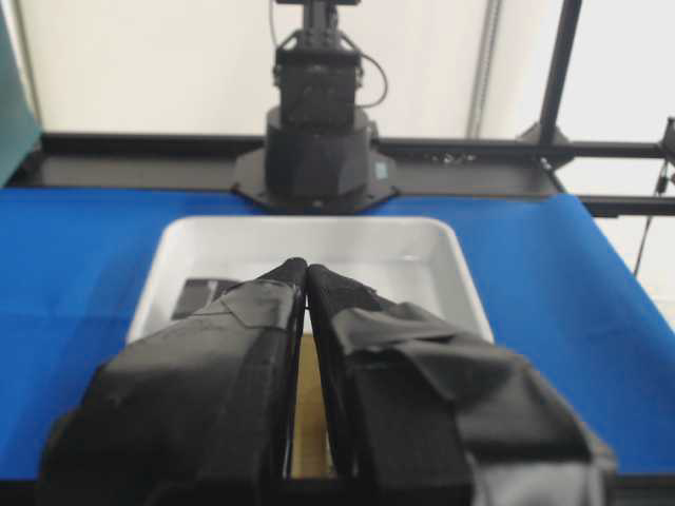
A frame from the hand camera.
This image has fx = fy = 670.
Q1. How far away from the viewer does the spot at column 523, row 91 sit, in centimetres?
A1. 126.5 centimetres

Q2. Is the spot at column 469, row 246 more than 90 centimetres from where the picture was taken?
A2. No

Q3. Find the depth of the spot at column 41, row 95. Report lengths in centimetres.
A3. 124.8 centimetres

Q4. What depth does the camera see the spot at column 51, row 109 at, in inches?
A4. 49.9 inches

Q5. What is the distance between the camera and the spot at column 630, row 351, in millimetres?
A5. 547 millimetres

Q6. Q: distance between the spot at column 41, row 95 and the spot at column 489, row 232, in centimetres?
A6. 92.9 centimetres

